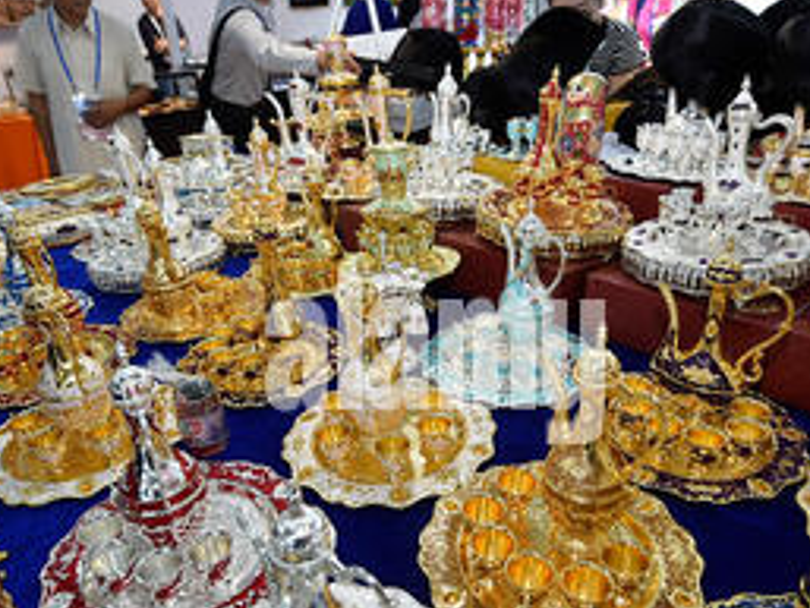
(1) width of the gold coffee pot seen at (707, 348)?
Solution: I'd say 0.182 meters.
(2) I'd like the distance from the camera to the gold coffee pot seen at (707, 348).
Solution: 1.080 meters from the camera.
